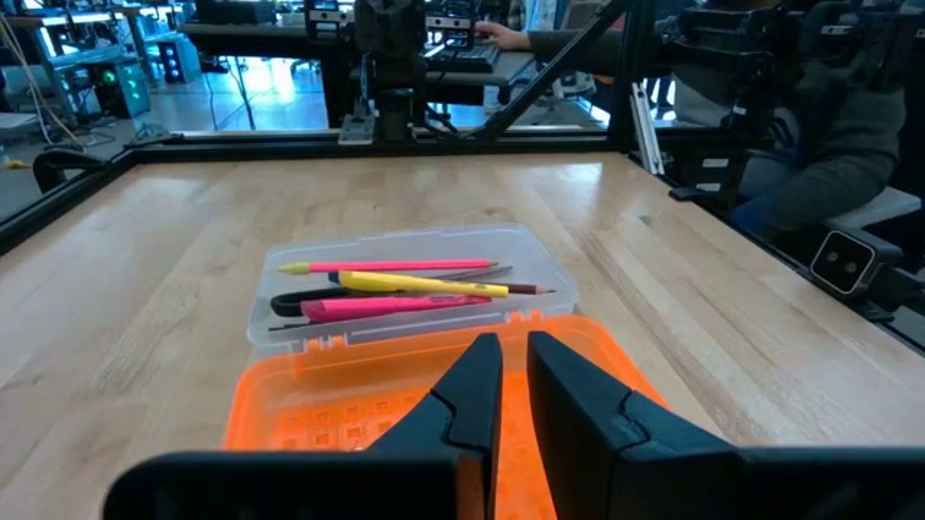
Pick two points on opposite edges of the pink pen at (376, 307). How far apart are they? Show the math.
True size ≈ 13.7 cm
Endpoints: (301, 313), (490, 299)
Size in pixels = sqrt((490 - 301)^2 + (313 - 299)^2) = 190 px
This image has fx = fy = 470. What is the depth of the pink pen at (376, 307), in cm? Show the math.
Distance from the camera = focal length * true size / size in pixels = 470 * 13.7 / 190 = 33.9 cm
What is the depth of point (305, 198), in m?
0.567
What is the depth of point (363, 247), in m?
0.452
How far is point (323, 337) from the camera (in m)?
0.308
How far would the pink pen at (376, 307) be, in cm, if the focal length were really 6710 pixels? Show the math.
Distance from the camera = focal length * true size / size in pixels = 6710 * 13.7 / 190 = 483.8 cm
